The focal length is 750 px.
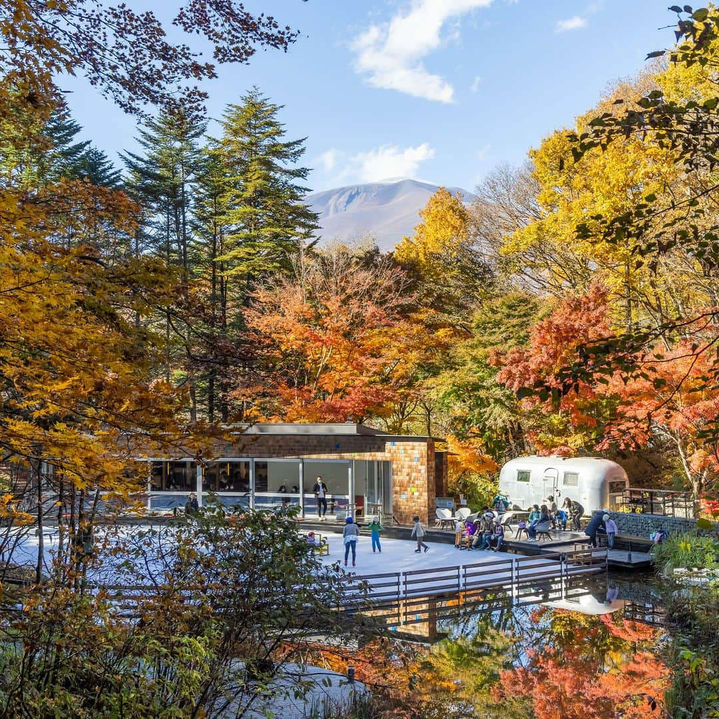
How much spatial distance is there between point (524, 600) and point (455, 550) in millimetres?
4216

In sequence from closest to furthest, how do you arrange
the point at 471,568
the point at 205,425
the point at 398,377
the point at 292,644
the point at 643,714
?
the point at 205,425
the point at 292,644
the point at 643,714
the point at 471,568
the point at 398,377

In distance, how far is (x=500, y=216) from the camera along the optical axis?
35.7 meters

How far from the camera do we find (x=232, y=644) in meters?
6.49

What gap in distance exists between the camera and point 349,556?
58.7 feet

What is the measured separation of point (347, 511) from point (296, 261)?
508 inches

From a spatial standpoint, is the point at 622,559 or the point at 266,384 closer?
the point at 266,384

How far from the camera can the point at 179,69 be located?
616 centimetres

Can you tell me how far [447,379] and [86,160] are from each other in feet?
73.4

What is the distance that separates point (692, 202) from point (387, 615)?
11322 millimetres

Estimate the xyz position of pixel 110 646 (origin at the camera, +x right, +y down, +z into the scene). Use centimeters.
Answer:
(-187, 216, 567)

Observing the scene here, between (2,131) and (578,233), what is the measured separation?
234 inches

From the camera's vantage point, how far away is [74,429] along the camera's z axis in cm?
539

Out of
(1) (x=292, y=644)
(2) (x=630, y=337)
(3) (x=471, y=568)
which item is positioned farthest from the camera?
(3) (x=471, y=568)

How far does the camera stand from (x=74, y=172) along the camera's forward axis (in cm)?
3562

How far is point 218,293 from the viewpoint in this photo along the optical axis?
36719 millimetres

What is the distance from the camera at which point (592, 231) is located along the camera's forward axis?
4.37m

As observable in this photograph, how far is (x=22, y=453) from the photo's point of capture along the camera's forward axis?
15.0 feet

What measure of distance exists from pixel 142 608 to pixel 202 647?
3.12ft

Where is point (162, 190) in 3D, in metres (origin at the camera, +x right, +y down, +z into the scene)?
(-9.56, -8.23, 36.66)

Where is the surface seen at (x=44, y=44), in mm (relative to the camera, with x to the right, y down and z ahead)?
(-2161, -2161, 5184)

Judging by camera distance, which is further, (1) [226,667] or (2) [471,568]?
(2) [471,568]
